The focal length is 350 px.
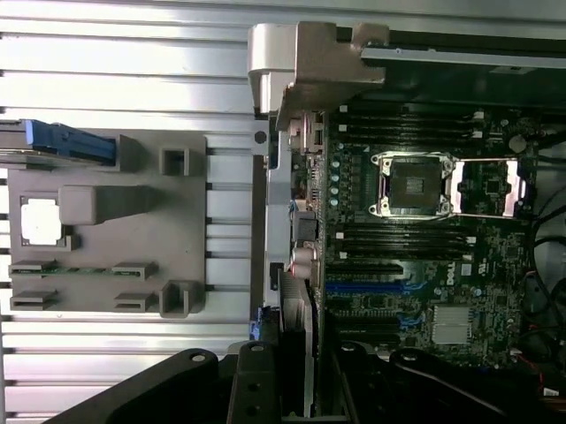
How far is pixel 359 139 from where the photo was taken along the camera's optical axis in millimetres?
380

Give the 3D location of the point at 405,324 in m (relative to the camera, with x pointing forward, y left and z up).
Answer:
(0.396, -0.141, -0.124)

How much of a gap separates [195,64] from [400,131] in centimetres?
23.9

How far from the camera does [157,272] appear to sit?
0.400 m

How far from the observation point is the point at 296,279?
0.148 metres

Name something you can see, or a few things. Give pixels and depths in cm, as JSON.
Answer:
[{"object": "motherboard", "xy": [416, 265], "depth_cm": 39.5}, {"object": "gpu", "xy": [299, 327], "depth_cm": 12.8}]

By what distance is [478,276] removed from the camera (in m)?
0.400

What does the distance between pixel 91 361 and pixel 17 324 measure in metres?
0.097

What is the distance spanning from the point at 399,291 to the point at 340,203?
0.121 meters

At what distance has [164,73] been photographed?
38.7 centimetres

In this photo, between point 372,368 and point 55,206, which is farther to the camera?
point 55,206

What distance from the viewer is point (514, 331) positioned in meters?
0.403

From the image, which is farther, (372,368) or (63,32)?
(63,32)

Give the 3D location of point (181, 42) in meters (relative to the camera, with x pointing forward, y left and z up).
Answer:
(0.385, 0.112, 0.193)

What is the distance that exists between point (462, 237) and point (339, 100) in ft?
1.114

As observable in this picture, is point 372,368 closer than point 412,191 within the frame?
Yes

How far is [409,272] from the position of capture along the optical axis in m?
0.396

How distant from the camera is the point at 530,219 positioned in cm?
39.4
